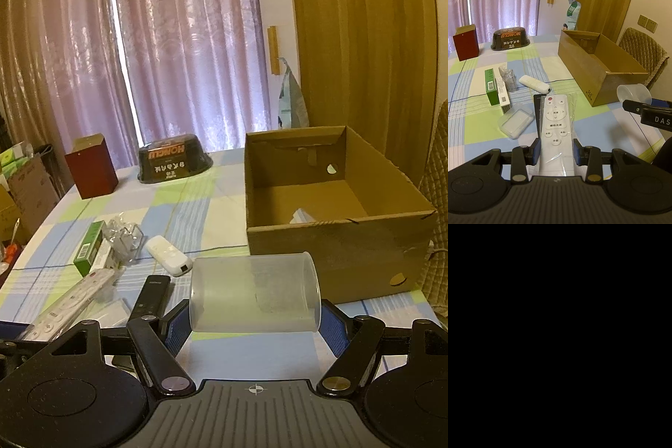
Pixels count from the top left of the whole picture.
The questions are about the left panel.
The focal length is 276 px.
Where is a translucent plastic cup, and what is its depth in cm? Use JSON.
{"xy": [255, 293], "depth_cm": 12.9}
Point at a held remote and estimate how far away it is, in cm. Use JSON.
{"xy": [73, 300], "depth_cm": 18.2}
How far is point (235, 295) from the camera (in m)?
0.129
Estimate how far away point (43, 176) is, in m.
1.189
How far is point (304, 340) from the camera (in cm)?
30.0
